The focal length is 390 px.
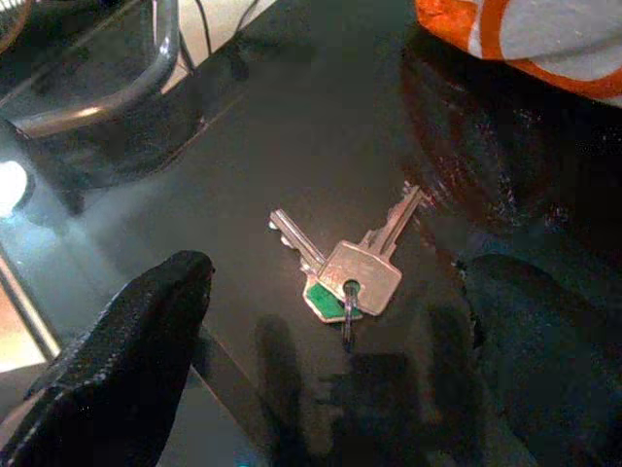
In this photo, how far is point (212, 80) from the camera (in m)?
0.205

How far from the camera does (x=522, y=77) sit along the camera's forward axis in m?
0.168

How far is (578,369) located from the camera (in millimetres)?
63

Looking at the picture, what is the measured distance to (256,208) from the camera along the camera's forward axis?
6.70 inches

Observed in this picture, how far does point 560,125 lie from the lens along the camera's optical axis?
0.515 ft

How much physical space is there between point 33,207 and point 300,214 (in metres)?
0.144

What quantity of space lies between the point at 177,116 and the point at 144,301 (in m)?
0.153

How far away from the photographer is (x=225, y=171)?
7.12 inches

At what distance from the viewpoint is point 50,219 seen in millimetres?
196

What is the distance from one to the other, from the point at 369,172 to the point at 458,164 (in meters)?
0.036

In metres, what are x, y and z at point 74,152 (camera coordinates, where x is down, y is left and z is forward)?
(-0.041, 0.126, 0.208)

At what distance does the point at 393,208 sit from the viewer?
157 mm

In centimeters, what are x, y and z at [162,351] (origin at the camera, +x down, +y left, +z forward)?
(2.2, 2.7, 7.1)

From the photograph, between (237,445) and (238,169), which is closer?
(237,445)

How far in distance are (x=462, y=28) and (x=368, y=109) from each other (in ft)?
0.157

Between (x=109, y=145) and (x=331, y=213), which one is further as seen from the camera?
(x=109, y=145)

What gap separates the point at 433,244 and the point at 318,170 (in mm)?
58

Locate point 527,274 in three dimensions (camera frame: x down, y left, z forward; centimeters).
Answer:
(1.0, -4.5, 8.2)

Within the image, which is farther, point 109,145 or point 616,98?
point 109,145

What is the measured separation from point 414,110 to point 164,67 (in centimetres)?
13.9

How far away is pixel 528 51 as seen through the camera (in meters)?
0.135
